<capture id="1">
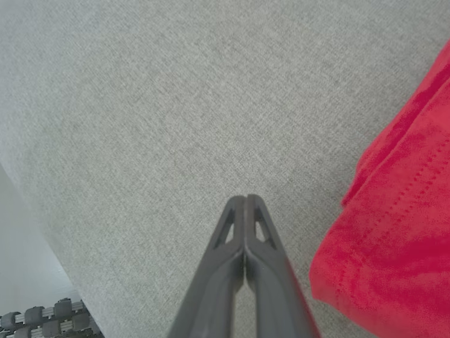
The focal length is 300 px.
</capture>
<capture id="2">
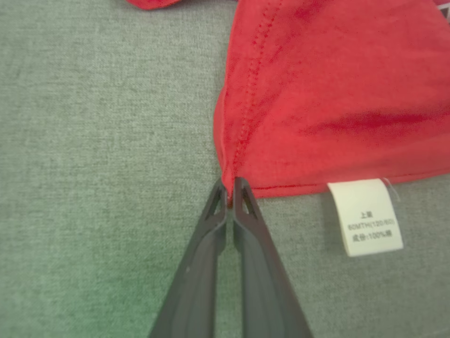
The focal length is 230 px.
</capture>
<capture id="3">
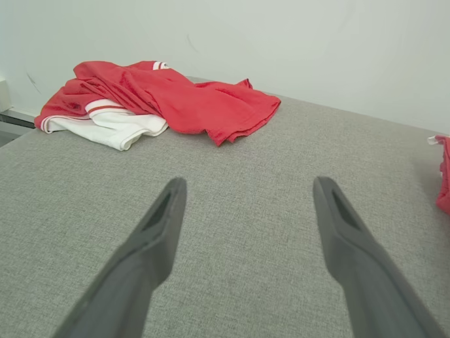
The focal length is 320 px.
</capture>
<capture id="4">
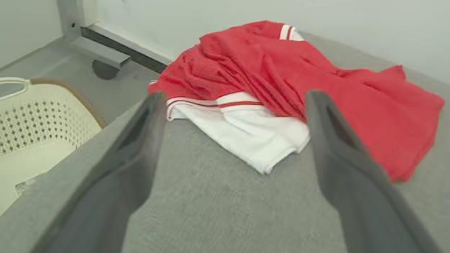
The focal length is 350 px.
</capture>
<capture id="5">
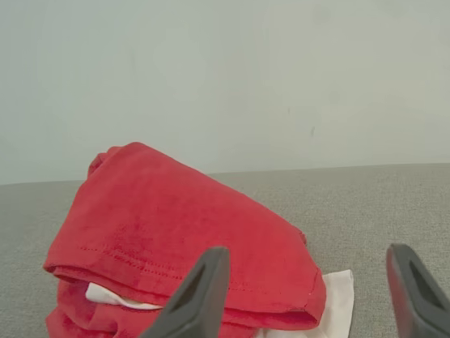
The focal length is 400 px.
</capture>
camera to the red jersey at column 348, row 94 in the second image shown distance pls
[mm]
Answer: 119 millimetres
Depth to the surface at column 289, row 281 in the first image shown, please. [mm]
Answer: 69 millimetres
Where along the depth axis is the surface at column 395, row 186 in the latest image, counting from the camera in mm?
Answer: 386 millimetres
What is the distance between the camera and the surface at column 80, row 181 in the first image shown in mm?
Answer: 218 millimetres
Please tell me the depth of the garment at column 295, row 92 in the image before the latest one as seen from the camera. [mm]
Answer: 336 millimetres
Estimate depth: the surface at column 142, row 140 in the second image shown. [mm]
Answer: 103 millimetres
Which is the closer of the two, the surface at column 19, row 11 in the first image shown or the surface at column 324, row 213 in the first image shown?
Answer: The surface at column 324, row 213 in the first image shown
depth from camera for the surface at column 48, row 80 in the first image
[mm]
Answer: 257 millimetres
